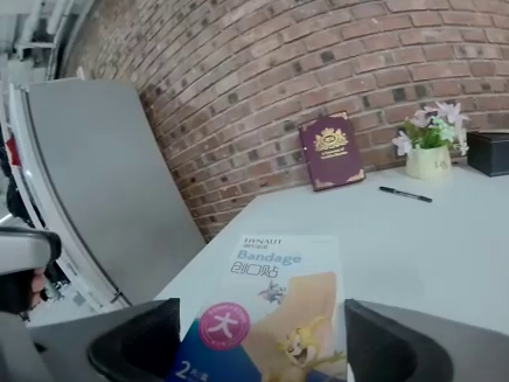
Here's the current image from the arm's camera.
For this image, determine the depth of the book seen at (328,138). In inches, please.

~19 inches.

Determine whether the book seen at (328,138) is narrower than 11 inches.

Yes.

